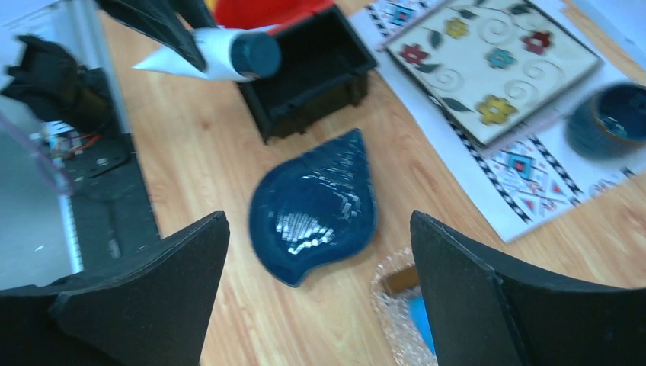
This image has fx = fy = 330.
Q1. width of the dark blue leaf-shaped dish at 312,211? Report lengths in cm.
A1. Approx. 16.5 cm.

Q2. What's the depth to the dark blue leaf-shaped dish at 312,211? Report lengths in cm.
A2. Approx. 42.0 cm.

